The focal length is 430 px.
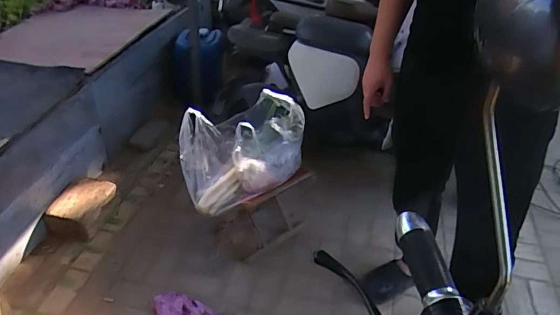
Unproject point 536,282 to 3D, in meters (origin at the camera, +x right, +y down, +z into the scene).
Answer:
(0.948, 0.461, 1.596)

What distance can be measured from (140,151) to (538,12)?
2.020 m

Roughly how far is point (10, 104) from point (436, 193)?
1.570m

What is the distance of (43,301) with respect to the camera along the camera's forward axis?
4.814 feet

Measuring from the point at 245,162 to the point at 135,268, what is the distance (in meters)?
0.593

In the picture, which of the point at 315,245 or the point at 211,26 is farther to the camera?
the point at 211,26

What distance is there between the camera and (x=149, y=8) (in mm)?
2526

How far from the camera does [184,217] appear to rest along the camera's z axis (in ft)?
6.024

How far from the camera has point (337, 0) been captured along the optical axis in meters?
2.201

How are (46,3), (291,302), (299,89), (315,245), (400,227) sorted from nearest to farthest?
(400,227), (291,302), (315,245), (299,89), (46,3)

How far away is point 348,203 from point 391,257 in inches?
10.61

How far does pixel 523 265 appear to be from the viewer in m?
1.650

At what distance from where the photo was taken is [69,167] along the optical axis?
1754mm

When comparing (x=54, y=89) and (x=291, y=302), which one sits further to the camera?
(x=54, y=89)

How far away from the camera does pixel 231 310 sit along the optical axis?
4.820ft

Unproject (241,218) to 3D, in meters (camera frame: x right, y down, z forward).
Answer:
(-0.146, 0.230, 1.635)

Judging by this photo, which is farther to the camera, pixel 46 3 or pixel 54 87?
pixel 46 3

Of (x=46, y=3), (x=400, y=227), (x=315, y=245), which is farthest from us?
(x=46, y=3)

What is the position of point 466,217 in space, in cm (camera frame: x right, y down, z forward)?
(70.4, 22.5, 163.2)

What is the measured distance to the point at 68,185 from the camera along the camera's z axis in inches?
68.65

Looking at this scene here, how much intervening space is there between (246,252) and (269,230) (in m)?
0.222

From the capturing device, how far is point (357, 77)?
1.749m

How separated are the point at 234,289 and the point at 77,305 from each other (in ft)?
1.743
